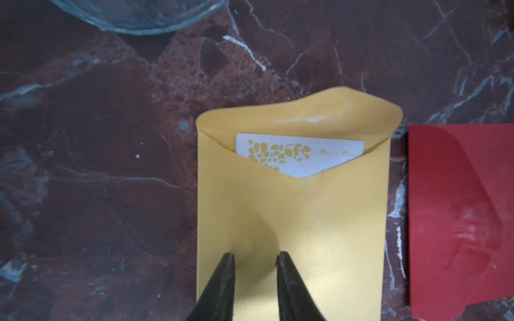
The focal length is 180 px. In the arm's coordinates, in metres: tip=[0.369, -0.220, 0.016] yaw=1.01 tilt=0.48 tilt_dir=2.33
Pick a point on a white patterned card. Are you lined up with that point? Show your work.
White patterned card: pixel (300, 155)
Where the gripper would land: (255, 257)
Gap right in the image ≈ 0.025 m
Gap up in the image ≈ 0.052 m
Image right, in the arm's axes = (cos(yaw), sin(yaw)) = (cos(1.01), sin(1.01)) = (0.532, 0.847)
Image up, in the arm's axes = (-sin(yaw), cos(yaw)) = (-0.847, 0.532)
Move = gap right × image right + gap up × image up = 0.025 × (0.532, 0.847) + 0.052 × (-0.847, 0.532) = (-0.031, 0.049) m
Goal = tip + move = (0.369, -0.220) + (-0.031, 0.049) = (0.338, -0.171) m
Length of the move = √((-0.031)² + 0.049²) = 0.058 m
Lined up (within 0.02 m)? 0.058 ≥ 0.02, so no
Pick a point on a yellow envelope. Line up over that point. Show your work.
Yellow envelope: pixel (292, 222)
Where the gripper would land: (255, 257)
Gap right in the image ≈ 0.021 m
Gap up in the image ≈ 0.018 m
Image right, in the arm's axes = (cos(yaw), sin(yaw)) = (cos(1.01), sin(1.01)) = (0.532, 0.847)
Image up, in the arm's axes = (-sin(yaw), cos(yaw)) = (-0.847, 0.532)
Move = gap right × image right + gap up × image up = 0.021 × (0.532, 0.847) + 0.018 × (-0.847, 0.532) = (-0.004, 0.027) m
Goal = tip + move = (0.369, -0.220) + (-0.004, 0.027) = (0.365, -0.193) m
Length of the move = √((-0.004)² + 0.027²) = 0.027 m
Already lined up (within 0.02 m)? 0.027 ≥ 0.02, so no
